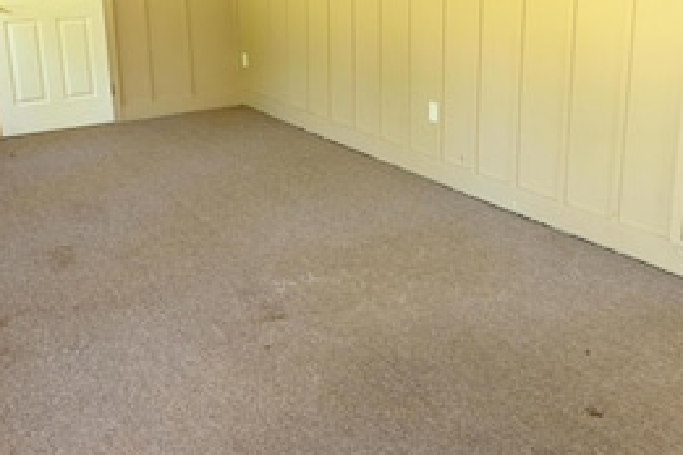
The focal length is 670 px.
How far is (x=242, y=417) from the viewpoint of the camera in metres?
2.19

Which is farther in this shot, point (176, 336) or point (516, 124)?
point (516, 124)

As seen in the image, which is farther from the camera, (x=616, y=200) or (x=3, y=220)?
(x=3, y=220)

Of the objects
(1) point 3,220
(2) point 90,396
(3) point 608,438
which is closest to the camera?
(3) point 608,438

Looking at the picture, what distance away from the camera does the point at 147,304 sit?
285 centimetres

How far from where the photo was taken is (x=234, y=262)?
3.15m

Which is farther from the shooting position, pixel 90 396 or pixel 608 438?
pixel 90 396

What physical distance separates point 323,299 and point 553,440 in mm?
1115

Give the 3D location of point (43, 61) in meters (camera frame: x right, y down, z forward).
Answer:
(-2.18, -1.29, 5.20)

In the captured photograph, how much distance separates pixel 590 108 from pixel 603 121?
91 millimetres

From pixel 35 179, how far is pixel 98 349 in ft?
7.04

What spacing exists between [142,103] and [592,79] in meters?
3.91

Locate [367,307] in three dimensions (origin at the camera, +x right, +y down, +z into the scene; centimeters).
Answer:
(12, 29, 275)

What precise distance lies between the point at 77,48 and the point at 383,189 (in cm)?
286

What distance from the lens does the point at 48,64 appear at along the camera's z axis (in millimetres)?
5221

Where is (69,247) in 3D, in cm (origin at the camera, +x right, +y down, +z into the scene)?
(-123, 5, 339)

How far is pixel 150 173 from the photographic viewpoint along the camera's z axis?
4359 mm

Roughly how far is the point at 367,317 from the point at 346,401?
1.63 ft

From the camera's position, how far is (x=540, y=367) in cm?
231

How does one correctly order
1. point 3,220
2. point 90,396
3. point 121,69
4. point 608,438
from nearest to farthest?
point 608,438 → point 90,396 → point 3,220 → point 121,69

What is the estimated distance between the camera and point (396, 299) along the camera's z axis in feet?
9.16

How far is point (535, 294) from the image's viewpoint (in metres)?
2.76

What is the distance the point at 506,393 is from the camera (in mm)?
2201
